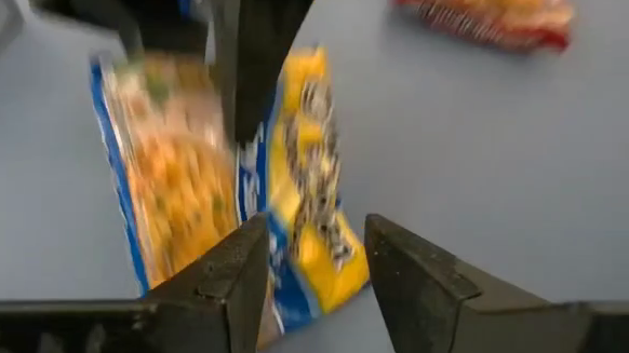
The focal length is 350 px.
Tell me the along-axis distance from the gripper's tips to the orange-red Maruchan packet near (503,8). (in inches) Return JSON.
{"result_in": 7.4}

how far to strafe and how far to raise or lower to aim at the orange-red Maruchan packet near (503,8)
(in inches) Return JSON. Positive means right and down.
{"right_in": 5.9, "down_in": -3.1}

